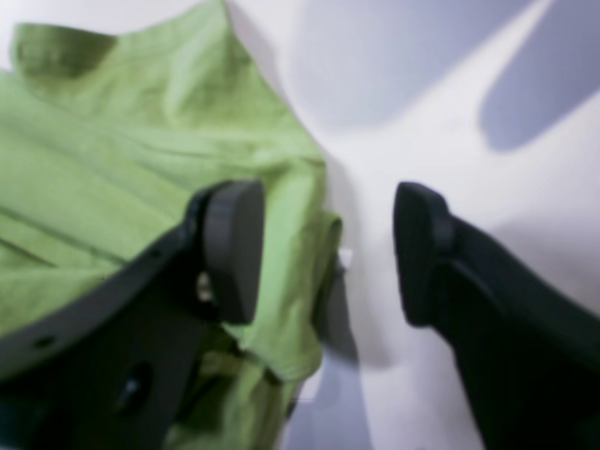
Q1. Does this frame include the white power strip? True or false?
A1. False.

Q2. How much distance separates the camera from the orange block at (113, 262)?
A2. I can't spot any orange block.

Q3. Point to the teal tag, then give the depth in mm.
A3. I can't tell, because I don't see any teal tag.

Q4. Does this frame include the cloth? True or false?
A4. True.

